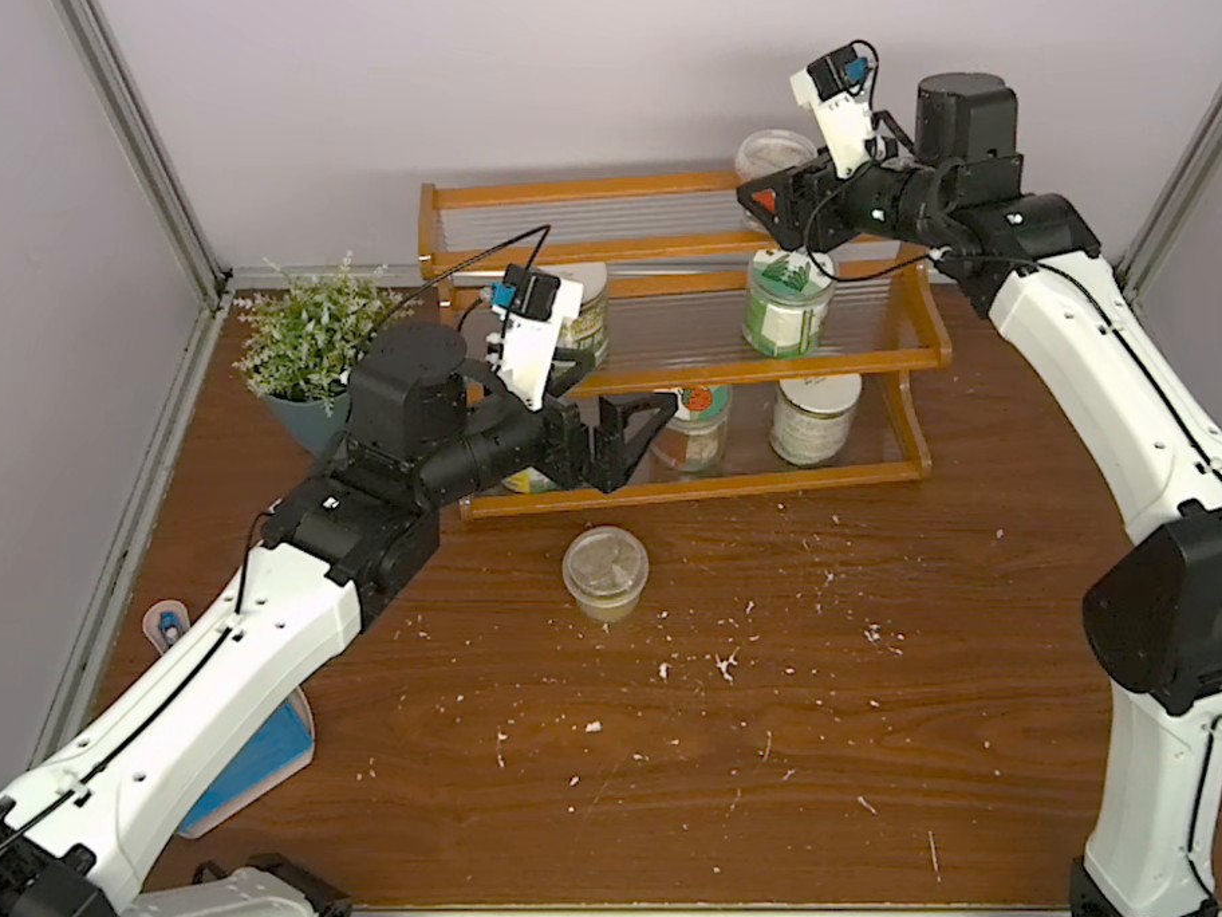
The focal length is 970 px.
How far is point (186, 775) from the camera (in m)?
0.454
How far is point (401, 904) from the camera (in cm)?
78.5
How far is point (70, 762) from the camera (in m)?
0.438
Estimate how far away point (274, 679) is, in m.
0.500
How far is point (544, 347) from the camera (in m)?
0.649
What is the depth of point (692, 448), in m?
1.003
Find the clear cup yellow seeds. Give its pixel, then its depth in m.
(606, 567), 0.908 m
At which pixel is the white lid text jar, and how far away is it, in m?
(811, 413), 0.977 m
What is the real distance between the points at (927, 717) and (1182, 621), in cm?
40.5
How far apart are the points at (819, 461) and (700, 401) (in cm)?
15.0
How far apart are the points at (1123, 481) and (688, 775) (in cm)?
47.6
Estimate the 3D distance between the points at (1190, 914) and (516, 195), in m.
0.740
